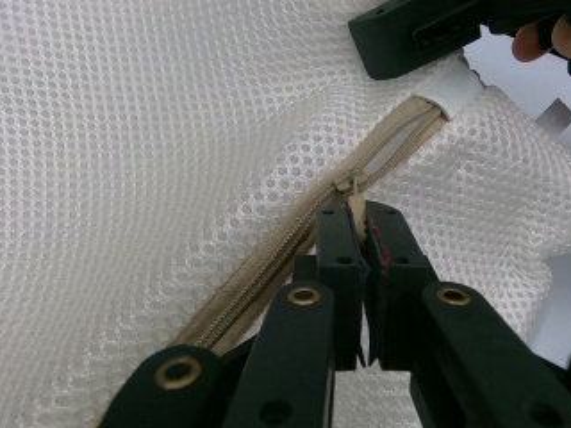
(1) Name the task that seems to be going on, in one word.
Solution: Zipping
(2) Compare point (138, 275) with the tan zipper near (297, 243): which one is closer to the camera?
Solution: the tan zipper near (297, 243)
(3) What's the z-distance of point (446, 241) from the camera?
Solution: 0.150 m
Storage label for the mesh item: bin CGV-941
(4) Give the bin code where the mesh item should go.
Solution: Bin CGV-941
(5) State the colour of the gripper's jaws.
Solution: The gripper's jaws are black.
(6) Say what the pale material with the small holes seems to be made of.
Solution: It seems to be made of a synthetic mesh fabric.
